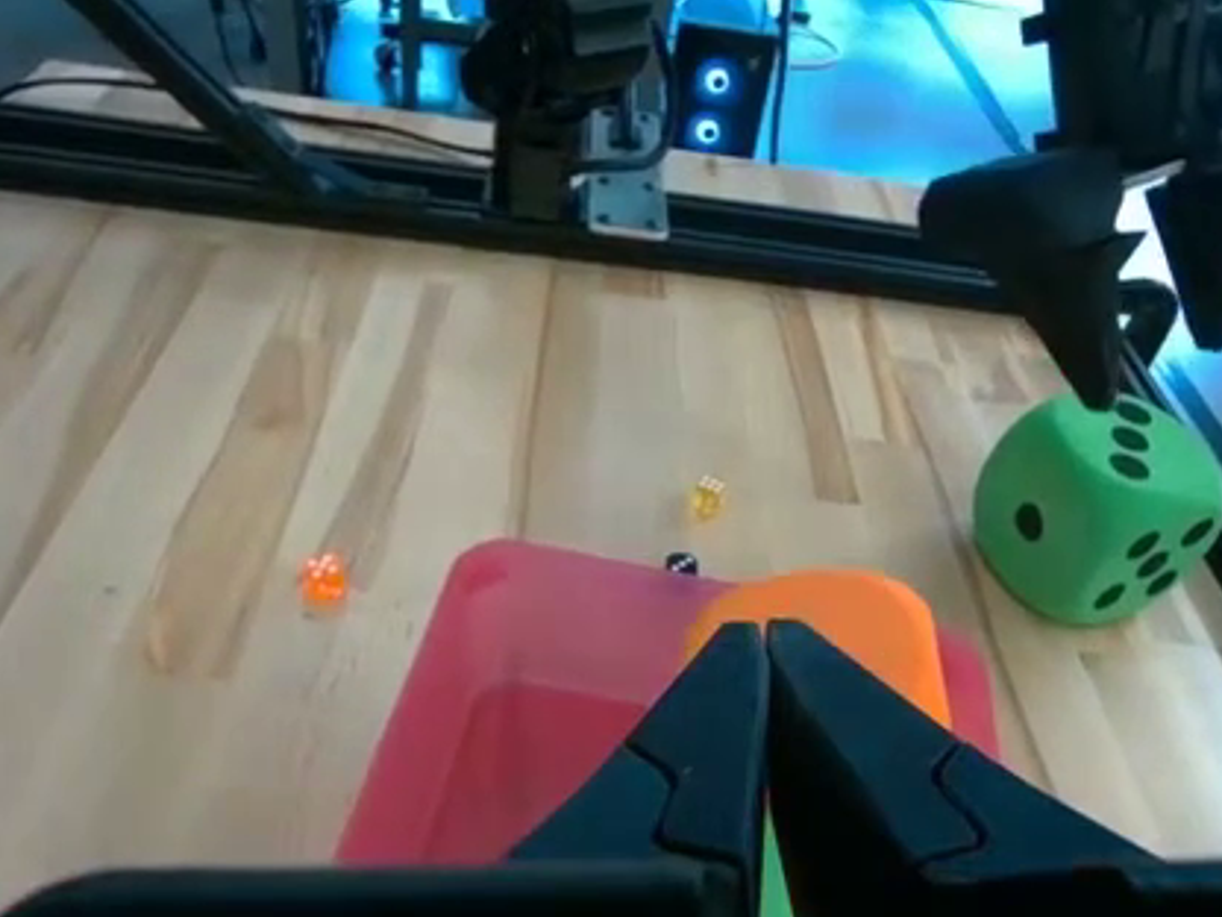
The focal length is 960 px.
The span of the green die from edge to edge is 4.2 inches.
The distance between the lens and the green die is 15.6 inches.
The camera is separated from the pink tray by 14.5 inches.
